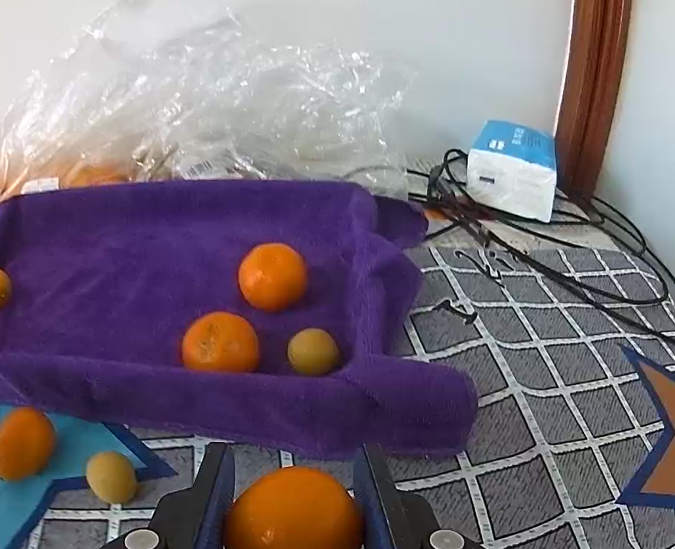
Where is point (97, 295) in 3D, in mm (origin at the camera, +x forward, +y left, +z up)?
(283, 167, -11)

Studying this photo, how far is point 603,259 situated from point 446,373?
26.4 cm

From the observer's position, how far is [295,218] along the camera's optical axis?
1.158 ft

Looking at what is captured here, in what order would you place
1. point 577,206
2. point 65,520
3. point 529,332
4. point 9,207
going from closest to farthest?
point 65,520 → point 529,332 → point 9,207 → point 577,206

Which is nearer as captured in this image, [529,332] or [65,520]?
[65,520]

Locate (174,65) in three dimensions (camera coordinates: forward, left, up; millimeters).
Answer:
(403, 158, 219)

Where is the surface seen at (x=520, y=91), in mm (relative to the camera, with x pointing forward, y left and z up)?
(515, -238, 243)

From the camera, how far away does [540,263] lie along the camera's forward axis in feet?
1.130

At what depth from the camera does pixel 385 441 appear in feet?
0.652

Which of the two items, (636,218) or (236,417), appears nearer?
(236,417)

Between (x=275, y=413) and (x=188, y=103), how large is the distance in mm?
345

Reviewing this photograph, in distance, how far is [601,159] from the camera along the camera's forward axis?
51.5 cm

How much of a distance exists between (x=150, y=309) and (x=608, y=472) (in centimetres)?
29.2

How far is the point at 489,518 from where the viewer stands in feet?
0.572

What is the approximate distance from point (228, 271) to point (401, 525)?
10.00 inches

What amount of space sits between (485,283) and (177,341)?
0.215m

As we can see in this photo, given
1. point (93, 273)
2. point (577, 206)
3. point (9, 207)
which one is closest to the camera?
point (93, 273)

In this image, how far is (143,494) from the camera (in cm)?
17.8

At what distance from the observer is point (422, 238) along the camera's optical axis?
356 millimetres

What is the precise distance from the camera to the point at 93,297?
0.281m

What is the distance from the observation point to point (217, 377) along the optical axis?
194 millimetres

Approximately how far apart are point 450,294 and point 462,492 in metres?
0.143

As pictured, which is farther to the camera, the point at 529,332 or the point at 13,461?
the point at 529,332
